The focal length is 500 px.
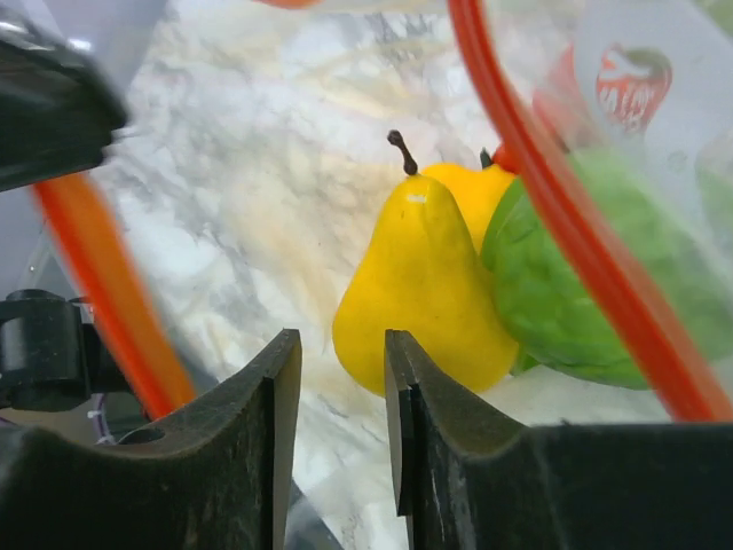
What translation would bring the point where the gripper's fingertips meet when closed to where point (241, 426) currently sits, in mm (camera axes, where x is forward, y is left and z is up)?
(-69, 14, -5)

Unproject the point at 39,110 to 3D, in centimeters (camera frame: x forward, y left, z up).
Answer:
(7.2, 4.8, 2.4)

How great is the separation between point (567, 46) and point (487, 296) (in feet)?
0.607

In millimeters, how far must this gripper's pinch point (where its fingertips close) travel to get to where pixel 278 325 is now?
252

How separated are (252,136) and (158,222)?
0.145 meters

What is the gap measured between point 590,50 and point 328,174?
7.56 inches

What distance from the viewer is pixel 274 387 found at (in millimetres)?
104

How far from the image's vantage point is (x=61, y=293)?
600 mm

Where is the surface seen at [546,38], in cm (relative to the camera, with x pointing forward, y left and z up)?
(29.6, -10.8, 14.2)

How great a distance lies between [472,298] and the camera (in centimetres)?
18.8

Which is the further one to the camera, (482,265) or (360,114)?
(360,114)

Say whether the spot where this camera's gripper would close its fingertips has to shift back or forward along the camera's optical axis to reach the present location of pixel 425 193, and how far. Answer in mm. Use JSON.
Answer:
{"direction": "forward", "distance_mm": 27}

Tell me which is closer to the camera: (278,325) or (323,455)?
(323,455)

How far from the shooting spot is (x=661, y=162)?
255 mm

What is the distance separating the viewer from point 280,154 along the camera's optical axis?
41.2cm

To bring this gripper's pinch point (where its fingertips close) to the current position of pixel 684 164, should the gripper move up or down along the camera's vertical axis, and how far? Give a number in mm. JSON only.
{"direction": "up", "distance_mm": 75}

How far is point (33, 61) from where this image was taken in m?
0.075

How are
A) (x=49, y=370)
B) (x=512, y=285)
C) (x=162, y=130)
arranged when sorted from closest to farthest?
(x=512, y=285)
(x=49, y=370)
(x=162, y=130)

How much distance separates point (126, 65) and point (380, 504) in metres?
0.543

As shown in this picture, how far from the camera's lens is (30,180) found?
3.26 inches

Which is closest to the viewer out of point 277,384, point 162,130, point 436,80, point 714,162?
point 277,384

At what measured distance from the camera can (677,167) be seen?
0.251 m

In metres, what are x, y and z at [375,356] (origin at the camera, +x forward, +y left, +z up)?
(0.200, -0.003, -0.033)

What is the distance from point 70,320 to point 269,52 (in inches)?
10.92

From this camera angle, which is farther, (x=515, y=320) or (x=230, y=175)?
(x=230, y=175)

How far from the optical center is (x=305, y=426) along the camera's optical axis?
36.7 cm

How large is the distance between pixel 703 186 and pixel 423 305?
0.166 meters
